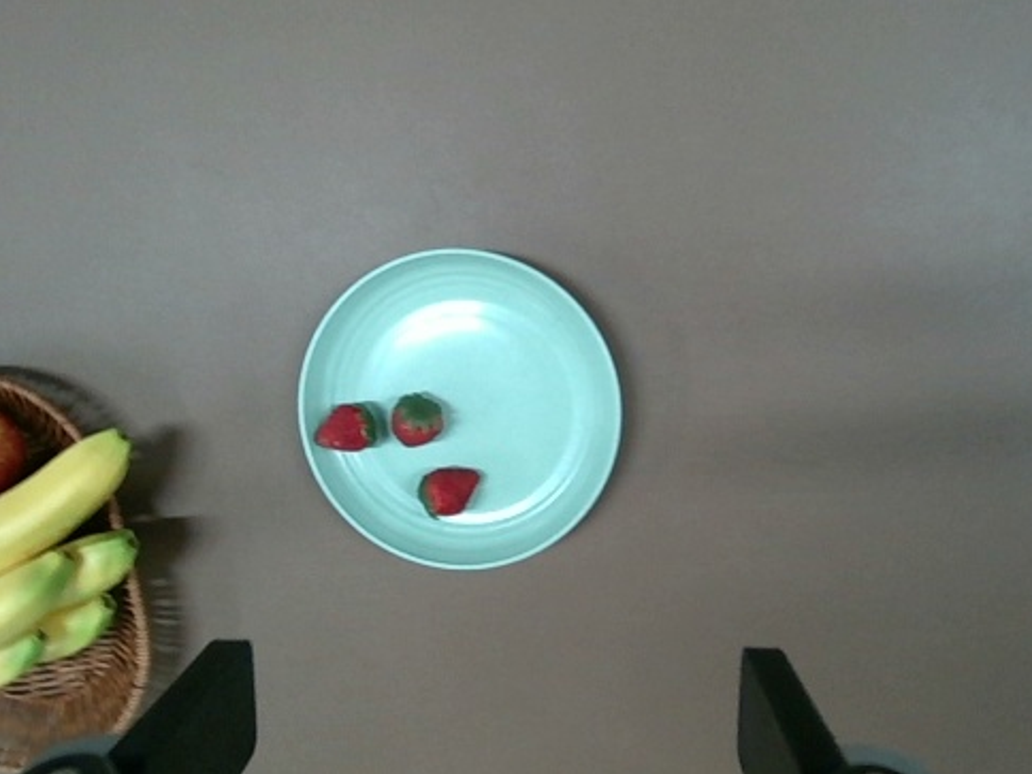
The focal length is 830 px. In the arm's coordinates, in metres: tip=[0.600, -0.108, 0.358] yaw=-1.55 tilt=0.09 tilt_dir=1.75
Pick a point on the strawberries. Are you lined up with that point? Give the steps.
Strawberries: pixel (346, 429)
Going straight down, the gripper lands at: (583, 423)
Error right in the picture ~ -0.144 m
Error up in the picture ~ 0.002 m
Picture right, in the arm's axes = (cos(yaw), sin(yaw)) = (cos(-1.55), sin(-1.55)) = (0.021, -1.000)
Picture up, in the arm's axes = (-sin(yaw), cos(yaw)) = (1.000, 0.021)
Move = error right * picture right + error up * picture up = -0.144 * (0.021, -1.000) + 0.002 * (1.000, 0.021) = (-0.001, 0.144) m
Target = tip + move = (0.600, -0.108) + (-0.001, 0.144) = (0.599, 0.036) m
Length of the move = sqrt((-0.001)**2 + 0.144**2) = 0.144 m
Lined up (within 0.02 m)? 0.144 >= 0.02, so no
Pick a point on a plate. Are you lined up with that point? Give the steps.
Plate: pixel (502, 342)
Going straight down, the gripper lands at: (583, 423)
Error right in the picture ~ -0.050 m
Error up in the picture ~ 0.052 m
Picture right, in the arm's axes = (cos(yaw), sin(yaw)) = (cos(-1.55), sin(-1.55)) = (0.021, -1.000)
Picture up, in the arm's axes = (-sin(yaw), cos(yaw)) = (1.000, 0.021)
Move = error right * picture right + error up * picture up = -0.050 * (0.021, -1.000) + 0.052 * (1.000, 0.021) = (0.051, 0.051) m
Target = tip + move = (0.600, -0.108) + (0.051, 0.051) = (0.651, -0.057) m
Length of the move = sqrt(0.051**2 + 0.051**2) = 0.072 m
Lined up (within 0.02 m)? 0.072 >= 0.02, so no
